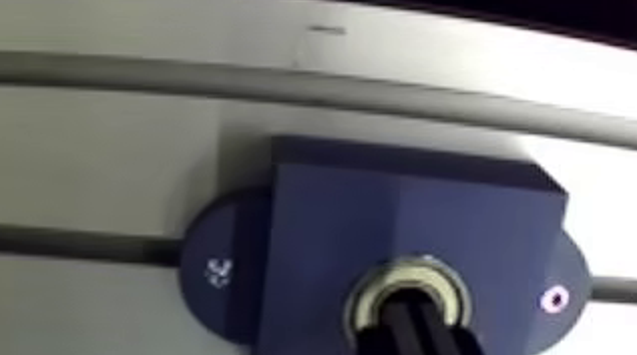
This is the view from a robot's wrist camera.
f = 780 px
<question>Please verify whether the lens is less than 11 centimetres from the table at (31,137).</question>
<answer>nope</answer>
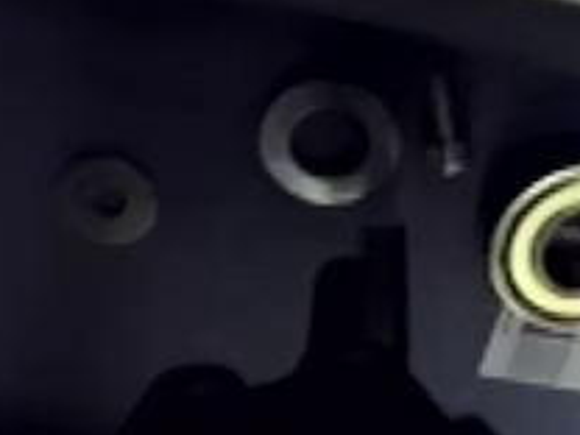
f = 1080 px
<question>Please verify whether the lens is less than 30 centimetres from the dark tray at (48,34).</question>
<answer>yep</answer>
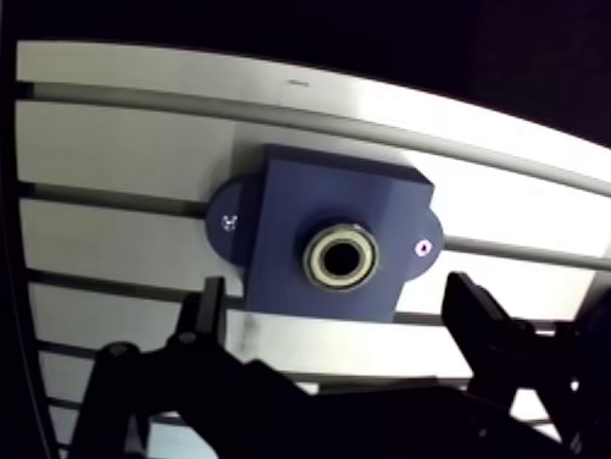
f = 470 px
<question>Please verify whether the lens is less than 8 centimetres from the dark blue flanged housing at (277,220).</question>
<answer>nope</answer>
